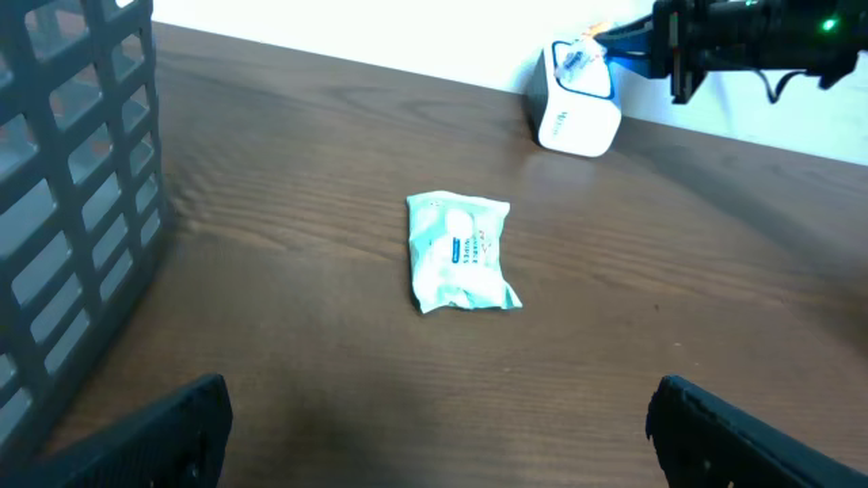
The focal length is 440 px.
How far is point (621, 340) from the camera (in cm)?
31.9
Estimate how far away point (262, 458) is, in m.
0.21
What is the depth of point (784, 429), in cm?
29.8
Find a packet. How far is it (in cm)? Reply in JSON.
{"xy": [456, 221], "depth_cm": 31.8}
